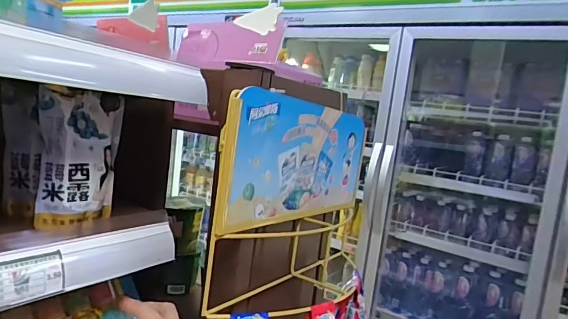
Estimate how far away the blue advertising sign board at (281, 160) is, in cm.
54.7
